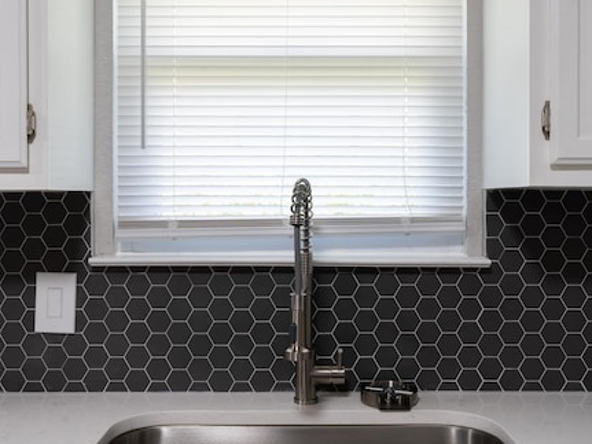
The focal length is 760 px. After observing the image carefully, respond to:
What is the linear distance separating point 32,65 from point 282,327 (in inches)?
30.3

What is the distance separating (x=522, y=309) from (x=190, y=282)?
76 centimetres

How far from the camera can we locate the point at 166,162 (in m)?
1.77

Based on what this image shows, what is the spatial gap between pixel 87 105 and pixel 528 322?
3.66ft

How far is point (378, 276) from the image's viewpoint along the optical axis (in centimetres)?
173

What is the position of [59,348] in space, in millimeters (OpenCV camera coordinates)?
(-540, 289, 1734)

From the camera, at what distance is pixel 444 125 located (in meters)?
1.78

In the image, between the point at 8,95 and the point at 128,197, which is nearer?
the point at 8,95

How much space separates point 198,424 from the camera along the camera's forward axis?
61.7 inches

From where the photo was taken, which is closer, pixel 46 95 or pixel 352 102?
pixel 46 95

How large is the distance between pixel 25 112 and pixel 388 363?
939mm

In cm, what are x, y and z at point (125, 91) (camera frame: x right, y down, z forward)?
(-40, -30, 178)

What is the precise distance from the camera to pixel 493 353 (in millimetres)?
1727

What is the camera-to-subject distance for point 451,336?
1727 mm

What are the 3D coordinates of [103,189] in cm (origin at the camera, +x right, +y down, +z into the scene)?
(-45, -8, 176)

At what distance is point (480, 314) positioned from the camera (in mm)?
1730

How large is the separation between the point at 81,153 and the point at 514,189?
962 millimetres

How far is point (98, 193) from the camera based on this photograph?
5.77 feet

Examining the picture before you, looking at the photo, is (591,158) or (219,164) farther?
(219,164)

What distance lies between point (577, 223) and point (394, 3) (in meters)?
0.66

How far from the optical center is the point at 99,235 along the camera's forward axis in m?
1.75
